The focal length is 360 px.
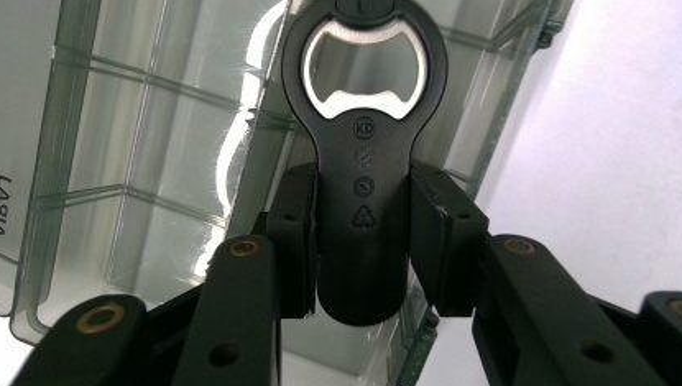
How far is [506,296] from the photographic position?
62 millimetres

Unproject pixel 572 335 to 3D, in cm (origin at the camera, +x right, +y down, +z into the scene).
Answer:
(3.3, 2.1, 5.1)

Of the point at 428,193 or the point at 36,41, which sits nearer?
the point at 428,193

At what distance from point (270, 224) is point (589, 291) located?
13.3 centimetres

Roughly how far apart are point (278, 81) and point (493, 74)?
0.263ft

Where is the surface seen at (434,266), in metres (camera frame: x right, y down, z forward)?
(0.021, 0.016, 0.078)

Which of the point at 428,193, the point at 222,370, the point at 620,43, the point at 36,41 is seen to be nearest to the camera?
the point at 222,370

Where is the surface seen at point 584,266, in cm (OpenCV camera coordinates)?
(9.4, 2.9, 13.7)

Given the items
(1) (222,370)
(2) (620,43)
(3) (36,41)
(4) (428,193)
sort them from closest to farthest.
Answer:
(1) (222,370), (4) (428,193), (2) (620,43), (3) (36,41)

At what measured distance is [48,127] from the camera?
112mm

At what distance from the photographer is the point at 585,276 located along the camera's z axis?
0.138 meters

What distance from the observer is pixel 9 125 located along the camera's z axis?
151 millimetres

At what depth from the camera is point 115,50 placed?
0.416ft

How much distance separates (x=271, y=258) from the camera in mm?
68

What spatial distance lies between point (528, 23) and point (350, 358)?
139mm

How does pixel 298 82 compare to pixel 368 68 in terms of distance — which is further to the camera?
pixel 368 68

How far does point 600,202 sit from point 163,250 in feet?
0.583

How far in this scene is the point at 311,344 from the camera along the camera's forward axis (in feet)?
0.505

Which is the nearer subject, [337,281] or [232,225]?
[337,281]

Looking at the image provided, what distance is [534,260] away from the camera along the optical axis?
6.7 cm

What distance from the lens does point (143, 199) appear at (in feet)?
0.499

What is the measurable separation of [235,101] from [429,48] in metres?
0.084

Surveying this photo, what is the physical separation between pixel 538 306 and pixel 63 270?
0.545 feet
